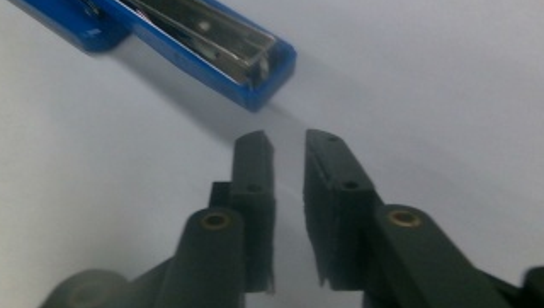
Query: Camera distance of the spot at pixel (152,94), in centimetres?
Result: Around 15.0 centimetres.
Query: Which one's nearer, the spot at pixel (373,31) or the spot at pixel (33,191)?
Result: Pretty sure it's the spot at pixel (33,191).
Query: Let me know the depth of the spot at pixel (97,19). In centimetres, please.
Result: Looks like 15.0 centimetres.
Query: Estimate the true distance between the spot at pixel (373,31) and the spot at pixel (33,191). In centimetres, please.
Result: Somewhere around 15.3 centimetres.
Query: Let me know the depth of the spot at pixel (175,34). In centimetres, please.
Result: Roughly 12.0 centimetres from the viewpoint.
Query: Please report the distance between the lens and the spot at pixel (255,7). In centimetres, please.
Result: Depth: 16.9 centimetres.
